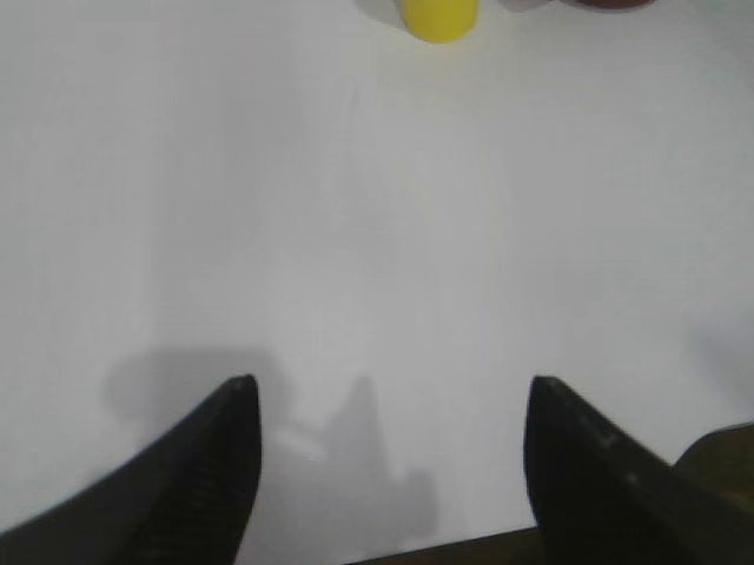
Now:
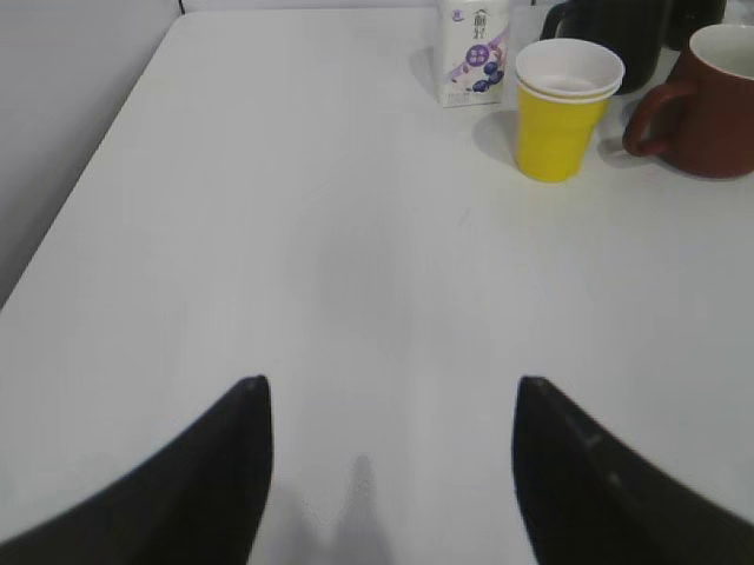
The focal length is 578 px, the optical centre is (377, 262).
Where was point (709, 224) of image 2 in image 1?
[619, 66]
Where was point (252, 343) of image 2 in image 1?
[136, 294]
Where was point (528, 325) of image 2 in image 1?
[440, 218]
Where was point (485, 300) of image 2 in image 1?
[392, 197]
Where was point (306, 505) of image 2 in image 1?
hidden
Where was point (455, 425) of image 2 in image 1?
[376, 344]
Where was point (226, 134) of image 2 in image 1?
[52, 34]
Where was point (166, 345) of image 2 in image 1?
[34, 315]
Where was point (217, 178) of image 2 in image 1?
[52, 94]
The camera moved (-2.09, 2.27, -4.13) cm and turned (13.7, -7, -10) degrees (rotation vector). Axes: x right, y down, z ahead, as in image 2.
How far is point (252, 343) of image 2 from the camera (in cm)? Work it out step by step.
Match in image 1: (136, 294)
Lens distortion: small
Without the rotation = (136, 294) rotated by (-13.7, 7, 10) degrees = (195, 395)
Parallax in x = 195 - 252 = -57 px
Pixels from centre = 195 - 377 = -182 px
Depth = (focal length * move right - pixels from centre * move ahead) / parallax = (578 * (-2.09) - (-182) * (-4.13)) / (-57) = (-1208.02 - 751.66) / (-57) = -1959.68 / (-57) = 34.4 cm
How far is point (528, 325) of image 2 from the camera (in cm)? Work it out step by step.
Match in image 1: (440, 218)
Lens distortion: small
Without the rotation = (440, 218) rotated by (-13.7, 7, 10) degrees = (509, 376)
Parallax in y = 376 - 325 = 51 px
Pixels from centre = 376 - 262 = 114 px
Depth = (focal length * move down - pixels from centre * move ahead) / parallax = (578 * 2.27 - 114 * (-4.13)) / 51 = (1312.06 - (-470.82)) / 51 = 1782.88 / 51 = 35.0 cm
